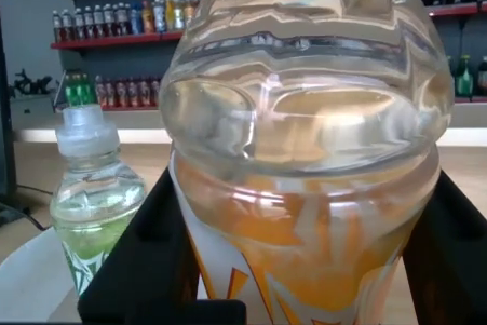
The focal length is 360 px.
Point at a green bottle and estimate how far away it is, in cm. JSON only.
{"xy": [90, 207], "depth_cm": 24.2}
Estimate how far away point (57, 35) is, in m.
1.894
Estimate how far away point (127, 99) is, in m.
2.003
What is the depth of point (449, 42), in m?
1.667
